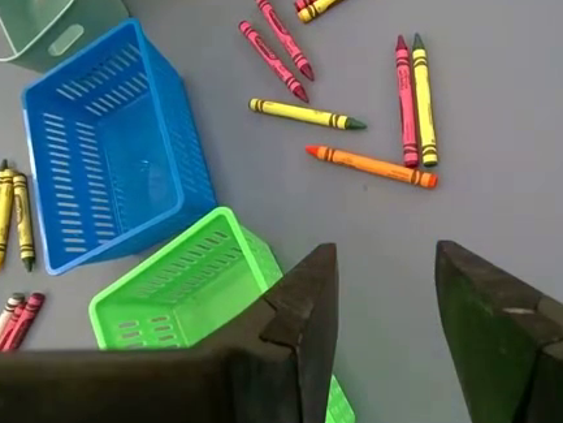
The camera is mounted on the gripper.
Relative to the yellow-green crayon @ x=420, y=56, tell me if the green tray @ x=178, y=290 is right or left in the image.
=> Left.
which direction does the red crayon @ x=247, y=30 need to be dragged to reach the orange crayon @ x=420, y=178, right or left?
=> Right.
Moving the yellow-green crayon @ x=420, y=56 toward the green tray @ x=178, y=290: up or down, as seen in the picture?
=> Down.
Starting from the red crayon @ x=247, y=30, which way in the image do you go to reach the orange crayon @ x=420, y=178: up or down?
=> Down.
